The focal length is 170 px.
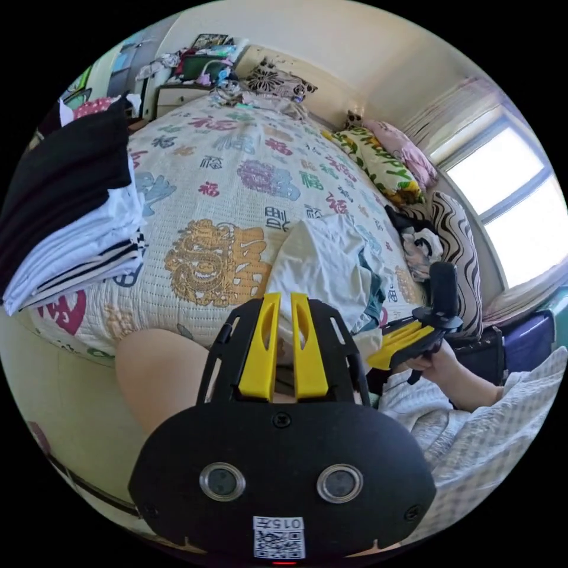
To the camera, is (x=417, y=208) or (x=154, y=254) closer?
(x=154, y=254)

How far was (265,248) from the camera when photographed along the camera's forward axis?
313 mm

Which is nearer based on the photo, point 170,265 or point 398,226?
point 170,265

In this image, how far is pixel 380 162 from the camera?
2.878 feet

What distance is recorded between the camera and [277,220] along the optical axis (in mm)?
352

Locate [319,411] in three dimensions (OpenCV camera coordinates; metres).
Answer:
(0.011, 0.042, 0.048)

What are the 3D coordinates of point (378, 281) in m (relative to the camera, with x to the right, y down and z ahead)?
(0.220, -0.021, 0.367)

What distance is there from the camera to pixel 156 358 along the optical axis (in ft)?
0.569

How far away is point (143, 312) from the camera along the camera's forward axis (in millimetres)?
185

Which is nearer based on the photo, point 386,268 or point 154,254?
point 154,254

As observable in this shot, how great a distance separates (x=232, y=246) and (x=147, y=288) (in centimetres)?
15.9

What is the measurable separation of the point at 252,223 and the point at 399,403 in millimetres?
496

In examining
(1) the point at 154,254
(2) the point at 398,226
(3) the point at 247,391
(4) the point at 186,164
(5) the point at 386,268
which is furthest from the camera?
(2) the point at 398,226

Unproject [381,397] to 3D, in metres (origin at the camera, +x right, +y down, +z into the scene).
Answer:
(0.225, 0.256, 0.308)

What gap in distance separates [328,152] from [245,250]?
891 millimetres

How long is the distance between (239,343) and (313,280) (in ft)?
0.832

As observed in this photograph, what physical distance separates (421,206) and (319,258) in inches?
49.97

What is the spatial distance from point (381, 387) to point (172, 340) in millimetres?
484

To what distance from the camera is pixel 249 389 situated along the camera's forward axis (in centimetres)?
6.0

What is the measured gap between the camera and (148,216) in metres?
0.224

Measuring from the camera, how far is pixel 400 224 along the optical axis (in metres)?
0.745

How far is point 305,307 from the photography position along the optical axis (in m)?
0.105

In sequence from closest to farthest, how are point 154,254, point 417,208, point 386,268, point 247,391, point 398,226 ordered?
point 247,391, point 154,254, point 386,268, point 398,226, point 417,208
